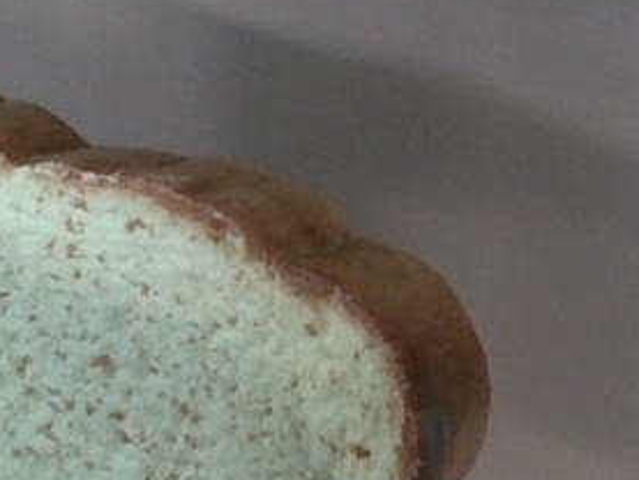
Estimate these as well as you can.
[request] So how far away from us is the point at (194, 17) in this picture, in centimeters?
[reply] 35 cm
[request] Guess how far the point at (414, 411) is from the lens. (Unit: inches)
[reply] 5 in
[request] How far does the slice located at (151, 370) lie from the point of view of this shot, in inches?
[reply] 7 in
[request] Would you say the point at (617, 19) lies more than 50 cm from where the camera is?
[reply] No
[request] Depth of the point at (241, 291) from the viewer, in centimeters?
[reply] 15 cm
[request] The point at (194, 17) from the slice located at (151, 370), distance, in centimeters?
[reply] 22 cm
